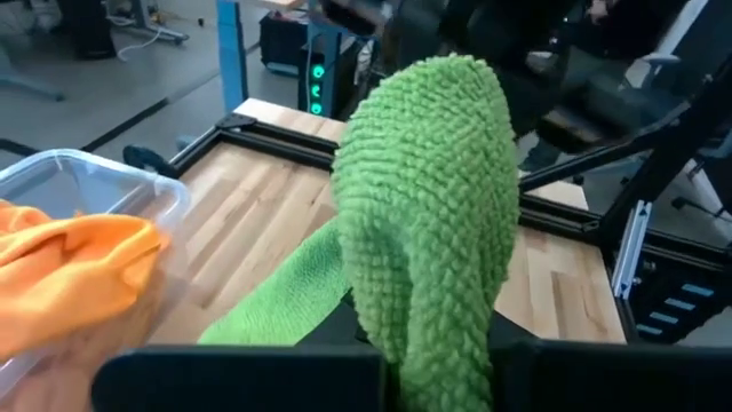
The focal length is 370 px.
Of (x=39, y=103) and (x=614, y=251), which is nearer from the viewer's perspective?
(x=614, y=251)

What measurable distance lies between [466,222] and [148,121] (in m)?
2.662

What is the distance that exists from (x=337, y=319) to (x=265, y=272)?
46.8 centimetres

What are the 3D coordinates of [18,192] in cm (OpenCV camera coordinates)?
(-36.6, -1.7, 38.4)

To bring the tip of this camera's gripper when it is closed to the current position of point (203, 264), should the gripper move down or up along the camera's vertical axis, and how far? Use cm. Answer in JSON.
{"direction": "down", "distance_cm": 5.7}

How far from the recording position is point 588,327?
51.6cm

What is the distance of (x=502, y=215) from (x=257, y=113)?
0.808 meters

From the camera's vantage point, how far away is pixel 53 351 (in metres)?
0.285

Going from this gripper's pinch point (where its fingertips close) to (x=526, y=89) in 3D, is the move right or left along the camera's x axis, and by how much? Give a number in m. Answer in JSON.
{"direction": "right", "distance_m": 0.066}

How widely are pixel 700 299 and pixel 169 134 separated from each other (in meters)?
2.436

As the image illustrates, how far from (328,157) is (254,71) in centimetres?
261.2

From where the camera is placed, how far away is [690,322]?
676 mm

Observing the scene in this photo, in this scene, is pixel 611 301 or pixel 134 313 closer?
pixel 134 313

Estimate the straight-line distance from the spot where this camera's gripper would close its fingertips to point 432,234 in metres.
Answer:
0.048

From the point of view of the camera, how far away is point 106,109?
7.577 feet

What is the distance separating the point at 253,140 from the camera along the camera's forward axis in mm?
716

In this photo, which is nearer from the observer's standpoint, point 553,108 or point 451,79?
point 451,79

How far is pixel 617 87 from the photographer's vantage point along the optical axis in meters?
0.177

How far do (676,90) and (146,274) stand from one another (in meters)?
3.116

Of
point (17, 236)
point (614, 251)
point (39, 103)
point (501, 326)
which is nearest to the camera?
point (501, 326)

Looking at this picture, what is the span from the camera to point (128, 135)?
2.136 m

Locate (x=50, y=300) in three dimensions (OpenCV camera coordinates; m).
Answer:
(-0.229, 0.066, 0.264)

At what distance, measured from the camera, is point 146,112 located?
234.6 centimetres

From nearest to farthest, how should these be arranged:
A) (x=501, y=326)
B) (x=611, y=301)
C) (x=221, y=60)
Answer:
(x=501, y=326), (x=611, y=301), (x=221, y=60)

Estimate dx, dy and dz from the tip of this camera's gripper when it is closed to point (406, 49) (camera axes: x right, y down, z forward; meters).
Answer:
(0.009, -0.098, 0.073)

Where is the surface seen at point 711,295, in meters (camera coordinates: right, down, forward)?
(0.593, 0.149, 0.633)

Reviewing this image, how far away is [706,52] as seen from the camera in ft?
7.649
